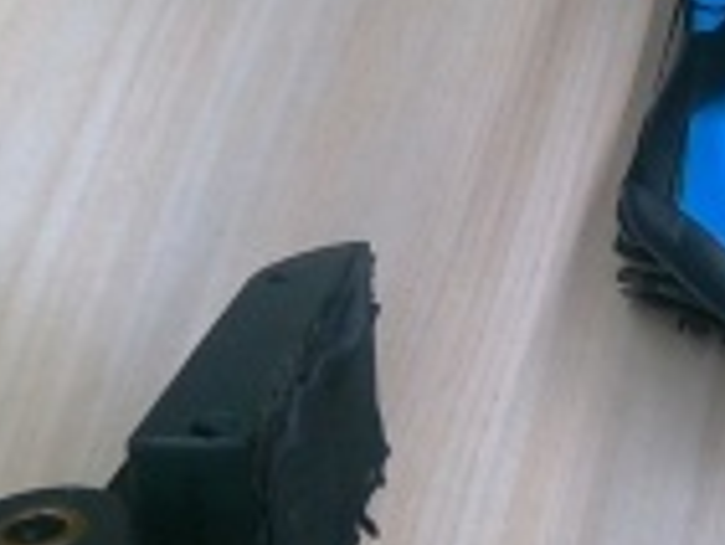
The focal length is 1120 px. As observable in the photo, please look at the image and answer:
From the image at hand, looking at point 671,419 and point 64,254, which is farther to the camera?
point 64,254

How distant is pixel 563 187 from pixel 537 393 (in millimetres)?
40

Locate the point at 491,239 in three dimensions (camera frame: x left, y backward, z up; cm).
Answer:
(-2.3, -19.5, 0.6)

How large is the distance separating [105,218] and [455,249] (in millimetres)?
61

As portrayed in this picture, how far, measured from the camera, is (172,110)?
213 millimetres

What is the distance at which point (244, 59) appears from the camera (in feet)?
0.71

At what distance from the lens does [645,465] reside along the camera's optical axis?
0.17 meters

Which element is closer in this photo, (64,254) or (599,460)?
(599,460)

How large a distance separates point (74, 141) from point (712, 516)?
5.08 inches

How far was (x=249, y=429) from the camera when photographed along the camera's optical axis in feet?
0.25

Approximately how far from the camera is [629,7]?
21.6 centimetres

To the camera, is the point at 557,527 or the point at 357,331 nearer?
the point at 357,331

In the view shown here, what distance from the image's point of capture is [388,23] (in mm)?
218

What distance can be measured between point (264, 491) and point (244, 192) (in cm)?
13.0

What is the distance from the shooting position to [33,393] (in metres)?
0.19

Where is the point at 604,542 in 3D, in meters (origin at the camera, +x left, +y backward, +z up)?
(-0.037, -0.169, -0.042)

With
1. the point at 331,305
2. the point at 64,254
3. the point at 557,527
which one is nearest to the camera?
the point at 331,305

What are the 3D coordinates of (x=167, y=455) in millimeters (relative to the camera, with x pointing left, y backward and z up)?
(12, -76, -12)

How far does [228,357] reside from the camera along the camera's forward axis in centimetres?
8.7

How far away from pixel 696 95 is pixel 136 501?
124 millimetres

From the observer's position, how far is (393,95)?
8.28 inches

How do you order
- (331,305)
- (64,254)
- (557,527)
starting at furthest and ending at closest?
(64,254) > (557,527) > (331,305)

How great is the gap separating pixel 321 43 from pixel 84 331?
0.227 feet
